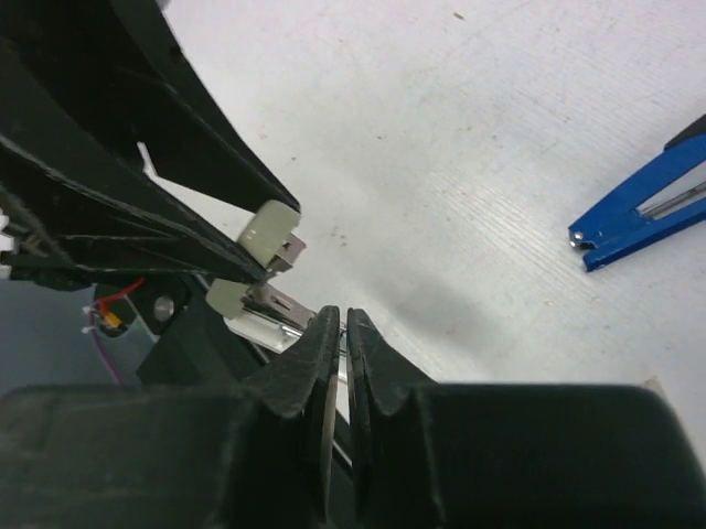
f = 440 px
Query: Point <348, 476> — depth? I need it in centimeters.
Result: 38.4 cm
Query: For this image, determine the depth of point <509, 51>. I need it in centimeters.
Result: 37.4 cm
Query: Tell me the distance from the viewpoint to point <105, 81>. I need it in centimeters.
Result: 16.4 cm
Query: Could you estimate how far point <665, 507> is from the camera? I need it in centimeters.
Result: 2.8 cm
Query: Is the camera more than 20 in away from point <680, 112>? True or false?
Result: False
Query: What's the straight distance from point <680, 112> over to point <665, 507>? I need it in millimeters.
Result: 380 mm
